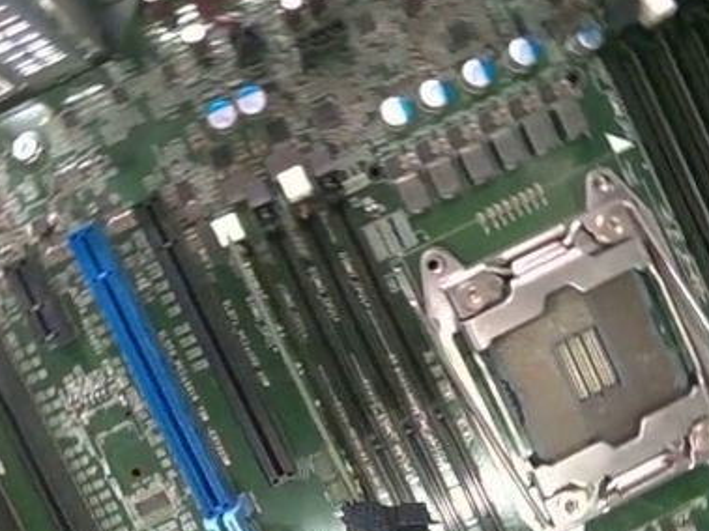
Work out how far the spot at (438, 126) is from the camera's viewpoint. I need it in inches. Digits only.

8.7

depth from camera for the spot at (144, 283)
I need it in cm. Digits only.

21.7

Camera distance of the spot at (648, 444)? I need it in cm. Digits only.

21.7

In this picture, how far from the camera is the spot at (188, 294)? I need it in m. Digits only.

0.209

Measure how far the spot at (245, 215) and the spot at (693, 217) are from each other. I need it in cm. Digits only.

13.3

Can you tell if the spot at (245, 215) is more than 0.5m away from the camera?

no

